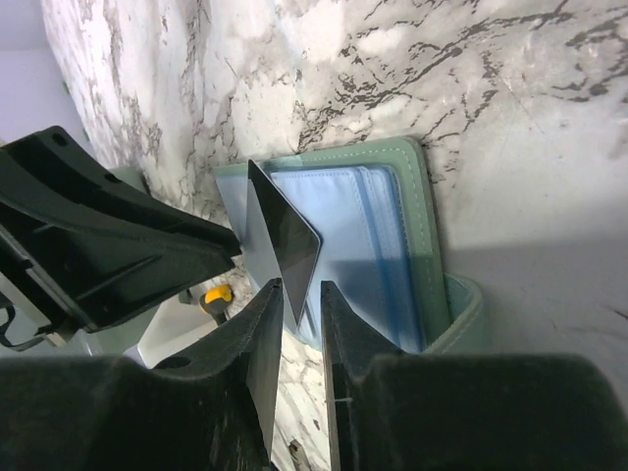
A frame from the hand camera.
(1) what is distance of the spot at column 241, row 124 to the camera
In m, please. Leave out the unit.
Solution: 0.19
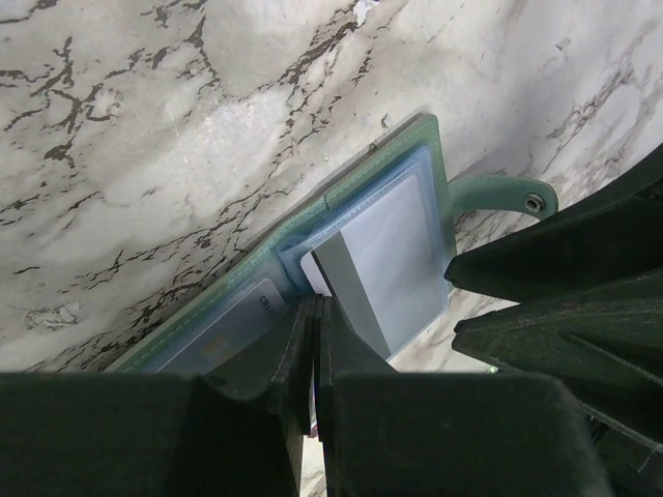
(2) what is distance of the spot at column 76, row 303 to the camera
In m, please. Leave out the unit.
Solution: 0.11
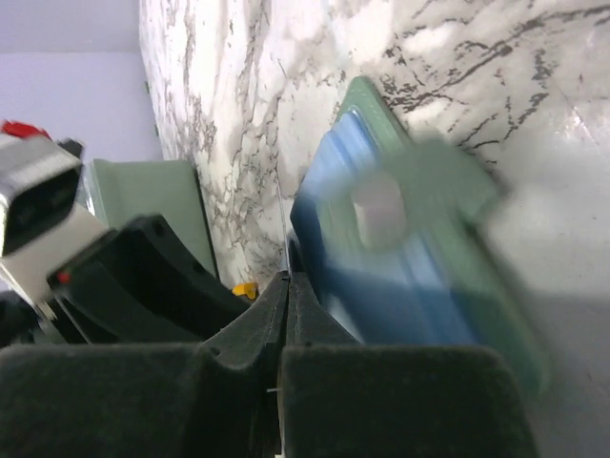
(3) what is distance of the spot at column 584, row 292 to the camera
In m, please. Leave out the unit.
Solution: 0.07
